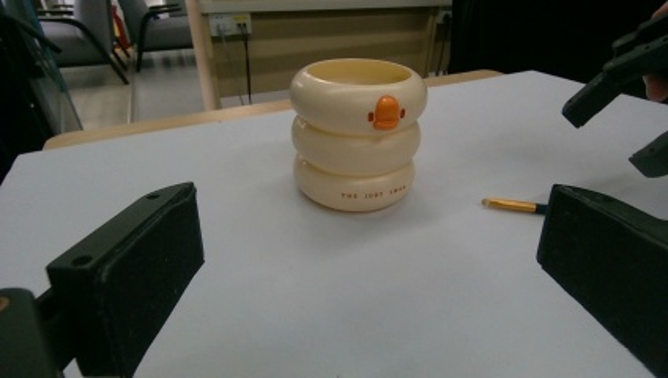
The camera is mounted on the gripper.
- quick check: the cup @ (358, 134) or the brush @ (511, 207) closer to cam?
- It looks like the cup is nearer.
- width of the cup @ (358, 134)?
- Looks like 0.096 m.
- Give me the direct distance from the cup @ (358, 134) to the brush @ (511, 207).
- Estimated: 0.141 m.
